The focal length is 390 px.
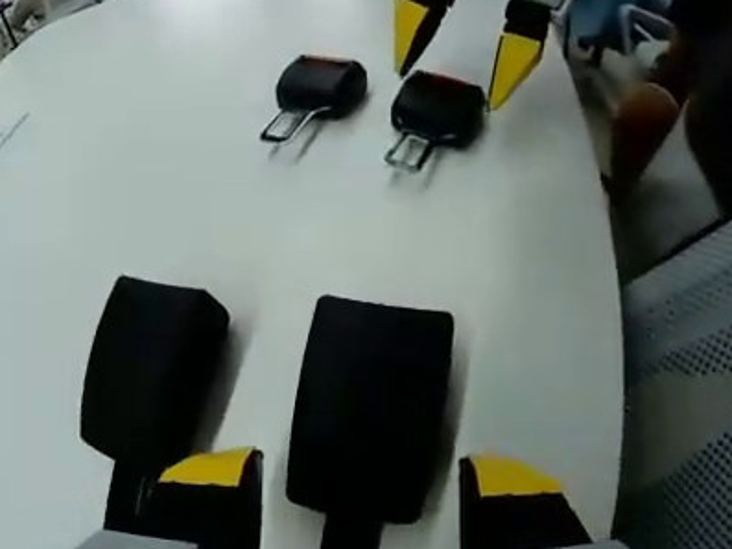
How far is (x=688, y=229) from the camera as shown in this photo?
0.584 feet

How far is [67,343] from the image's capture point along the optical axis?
16.0cm

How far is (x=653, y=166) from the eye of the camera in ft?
0.78

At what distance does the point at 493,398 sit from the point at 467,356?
21mm

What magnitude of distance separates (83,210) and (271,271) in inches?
5.80

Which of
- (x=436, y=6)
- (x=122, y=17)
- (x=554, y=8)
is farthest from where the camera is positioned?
(x=122, y=17)

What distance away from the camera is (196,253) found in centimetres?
18.6

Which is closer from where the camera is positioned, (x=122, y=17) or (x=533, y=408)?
(x=533, y=408)

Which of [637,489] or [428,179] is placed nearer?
[637,489]

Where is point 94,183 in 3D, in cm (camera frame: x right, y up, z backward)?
(-18.7, 6.3, -21.8)

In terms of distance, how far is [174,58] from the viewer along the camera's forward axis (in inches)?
12.02

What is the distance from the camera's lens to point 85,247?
0.19 m

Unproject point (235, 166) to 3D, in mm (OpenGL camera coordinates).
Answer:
(-78, 64, -218)

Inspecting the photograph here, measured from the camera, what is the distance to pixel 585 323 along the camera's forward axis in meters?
0.17

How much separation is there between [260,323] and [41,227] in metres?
0.19

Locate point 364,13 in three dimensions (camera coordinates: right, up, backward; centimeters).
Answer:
(0.0, 26.7, -33.7)

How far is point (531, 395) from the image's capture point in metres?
0.15

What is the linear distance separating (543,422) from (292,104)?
226 mm

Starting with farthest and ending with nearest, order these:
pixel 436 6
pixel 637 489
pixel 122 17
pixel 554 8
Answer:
pixel 122 17, pixel 436 6, pixel 554 8, pixel 637 489

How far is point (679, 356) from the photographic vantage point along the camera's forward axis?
14.1 centimetres

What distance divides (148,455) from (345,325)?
90 mm

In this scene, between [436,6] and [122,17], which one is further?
[122,17]

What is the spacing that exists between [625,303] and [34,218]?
0.38 metres
